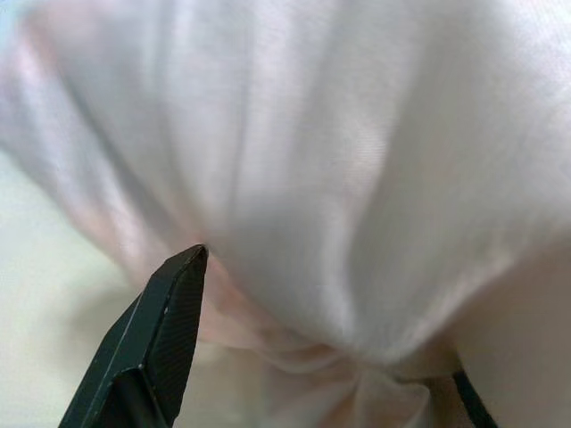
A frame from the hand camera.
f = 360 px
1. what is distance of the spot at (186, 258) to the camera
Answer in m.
about 0.095 m
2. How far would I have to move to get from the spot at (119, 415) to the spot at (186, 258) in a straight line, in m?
about 0.038 m
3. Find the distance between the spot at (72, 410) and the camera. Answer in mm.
about 64 mm
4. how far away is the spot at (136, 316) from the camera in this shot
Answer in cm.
about 7.9 cm
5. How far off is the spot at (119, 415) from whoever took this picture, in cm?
about 6.8 cm
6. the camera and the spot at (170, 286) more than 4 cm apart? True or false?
true
